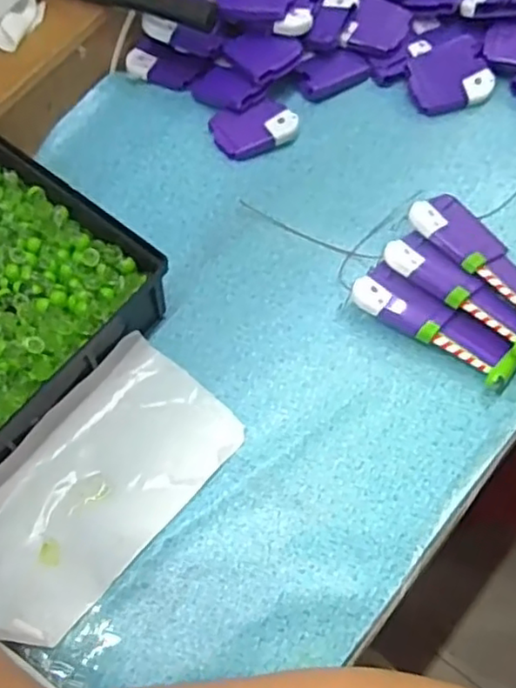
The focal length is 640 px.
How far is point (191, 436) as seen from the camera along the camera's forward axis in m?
0.44

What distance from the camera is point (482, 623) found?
45.70 inches

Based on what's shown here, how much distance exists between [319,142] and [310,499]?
0.30 m

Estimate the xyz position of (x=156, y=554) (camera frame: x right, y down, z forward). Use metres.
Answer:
(-0.067, 0.138, 0.398)

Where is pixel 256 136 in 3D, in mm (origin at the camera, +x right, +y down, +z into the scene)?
(-5, -159, 549)

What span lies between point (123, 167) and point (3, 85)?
0.346ft

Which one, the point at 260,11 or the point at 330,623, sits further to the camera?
the point at 260,11

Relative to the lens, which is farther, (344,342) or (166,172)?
(166,172)

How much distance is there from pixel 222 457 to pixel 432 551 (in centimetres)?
14.9

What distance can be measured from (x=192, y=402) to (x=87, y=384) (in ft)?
0.24

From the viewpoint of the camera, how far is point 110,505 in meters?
0.42

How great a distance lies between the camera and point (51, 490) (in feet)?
1.36

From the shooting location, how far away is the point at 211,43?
1.877ft

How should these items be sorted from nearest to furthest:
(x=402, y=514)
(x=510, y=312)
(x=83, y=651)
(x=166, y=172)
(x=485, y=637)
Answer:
(x=83, y=651), (x=402, y=514), (x=510, y=312), (x=166, y=172), (x=485, y=637)

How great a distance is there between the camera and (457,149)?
22.23 inches

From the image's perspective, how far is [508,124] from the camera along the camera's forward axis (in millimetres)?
574

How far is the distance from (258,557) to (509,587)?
93.8 centimetres

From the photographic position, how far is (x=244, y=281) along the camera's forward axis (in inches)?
19.70

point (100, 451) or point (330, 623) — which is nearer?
point (330, 623)

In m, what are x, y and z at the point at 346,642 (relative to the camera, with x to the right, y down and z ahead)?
(0.054, 0.186, 0.380)

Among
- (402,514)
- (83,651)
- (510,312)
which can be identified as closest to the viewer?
(83,651)

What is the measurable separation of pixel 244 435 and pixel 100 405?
0.10 m

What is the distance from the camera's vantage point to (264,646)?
376 millimetres
